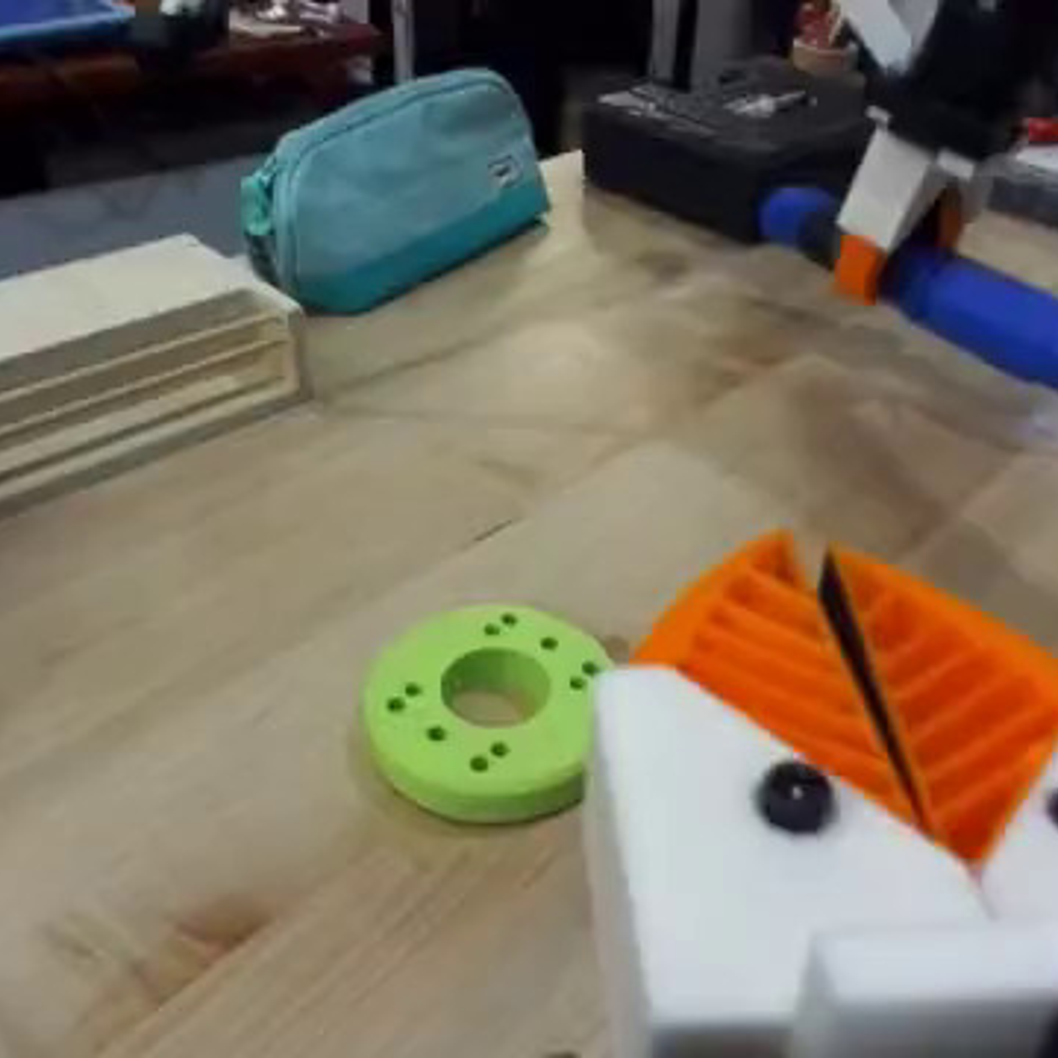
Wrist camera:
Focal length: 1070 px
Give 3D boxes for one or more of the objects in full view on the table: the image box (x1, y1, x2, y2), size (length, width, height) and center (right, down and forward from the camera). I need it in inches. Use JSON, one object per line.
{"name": "green ring", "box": [361, 605, 611, 823], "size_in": [3.2, 3.0, 0.8], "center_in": [-0.6, 2.6, 14.5]}

